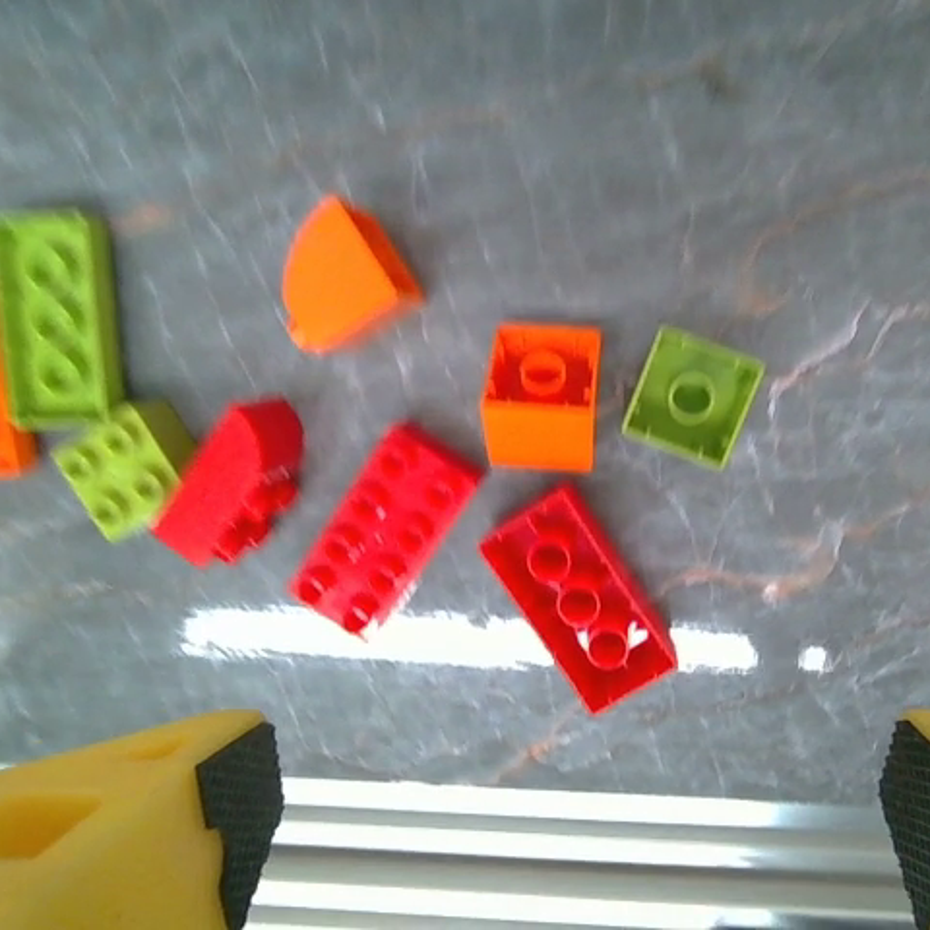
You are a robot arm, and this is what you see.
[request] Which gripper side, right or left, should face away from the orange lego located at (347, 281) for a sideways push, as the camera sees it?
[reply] Right
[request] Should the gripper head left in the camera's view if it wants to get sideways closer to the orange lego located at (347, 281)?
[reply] Yes
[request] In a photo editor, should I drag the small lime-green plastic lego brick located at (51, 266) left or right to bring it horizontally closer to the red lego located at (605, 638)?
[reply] Right
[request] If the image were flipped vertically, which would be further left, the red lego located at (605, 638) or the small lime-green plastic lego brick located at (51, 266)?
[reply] The small lime-green plastic lego brick
